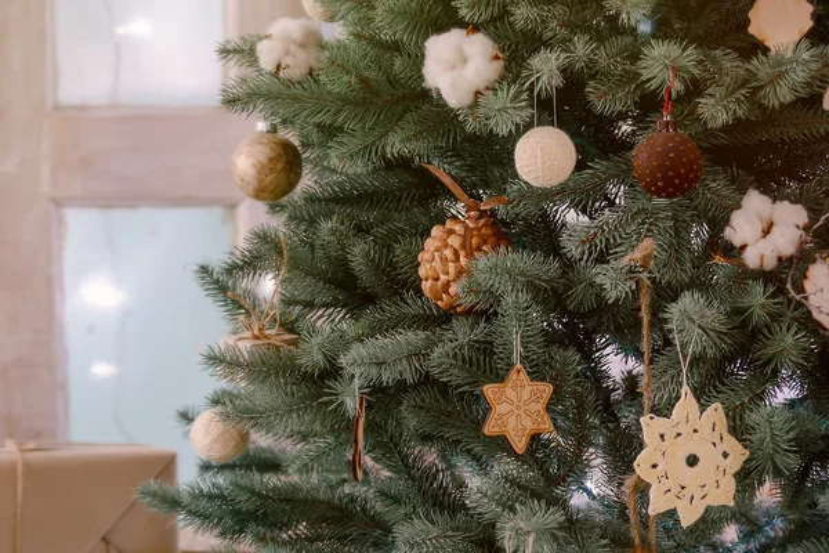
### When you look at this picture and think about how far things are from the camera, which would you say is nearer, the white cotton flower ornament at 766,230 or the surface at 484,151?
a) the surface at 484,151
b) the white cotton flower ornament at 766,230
b) the white cotton flower ornament at 766,230

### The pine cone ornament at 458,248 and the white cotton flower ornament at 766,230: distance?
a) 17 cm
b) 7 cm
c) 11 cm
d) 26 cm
d) 26 cm

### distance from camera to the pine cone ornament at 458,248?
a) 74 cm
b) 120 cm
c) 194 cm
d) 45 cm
b) 120 cm

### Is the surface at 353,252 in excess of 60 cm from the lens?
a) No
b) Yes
b) Yes

